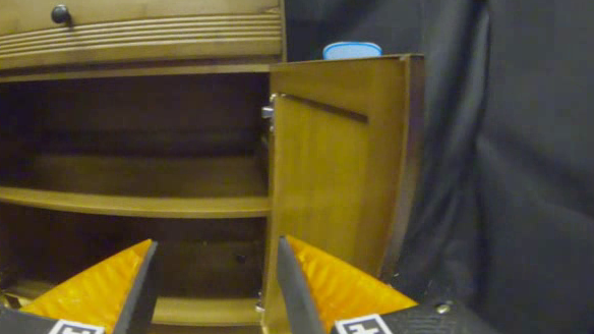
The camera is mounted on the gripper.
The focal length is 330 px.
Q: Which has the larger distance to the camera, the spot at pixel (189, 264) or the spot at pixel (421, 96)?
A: the spot at pixel (189, 264)
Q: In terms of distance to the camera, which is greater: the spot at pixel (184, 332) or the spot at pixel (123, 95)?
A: the spot at pixel (123, 95)
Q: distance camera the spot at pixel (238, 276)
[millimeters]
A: 695 mm
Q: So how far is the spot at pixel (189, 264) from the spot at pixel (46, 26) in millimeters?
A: 640 mm
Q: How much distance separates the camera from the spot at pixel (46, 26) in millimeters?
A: 295 mm
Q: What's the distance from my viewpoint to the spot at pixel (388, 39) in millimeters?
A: 814 mm
